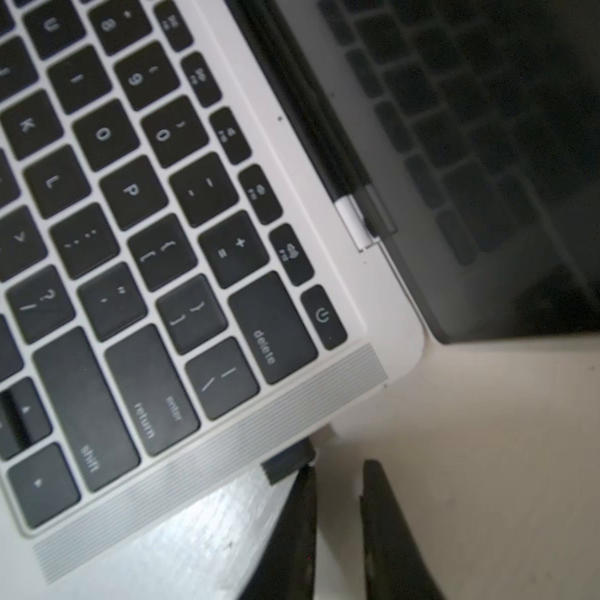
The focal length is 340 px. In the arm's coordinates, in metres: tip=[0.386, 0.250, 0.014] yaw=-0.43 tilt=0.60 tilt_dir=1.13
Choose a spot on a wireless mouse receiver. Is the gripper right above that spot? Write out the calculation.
Wireless mouse receiver: pixel (288, 459)
Going straight down, the gripper lands at: (330, 487)
Error right in the image ≈ -0.012 m
Error up in the image ≈ 0.008 m
Image right, in the arm's axes = (cos(yaw), sin(yaw)) = (cos(-0.43), sin(-0.43)) = (0.909, -0.417)
Image up, in the arm's axes = (-sin(yaw), cos(yaw)) = (0.417, 0.909)
Move = error right × image right + error up × image up = -0.012 × (0.909, -0.417) + 0.008 × (0.417, 0.909) = (-0.008, 0.012) m
Target = tip + move = (0.386, 0.250) + (-0.008, 0.012) = (0.378, 0.262) m
Distance to move = √((-0.008)² + 0.012²) = 0.014 m
Lined up (within 0.02 m)? 0.014 < 0.02, so yes
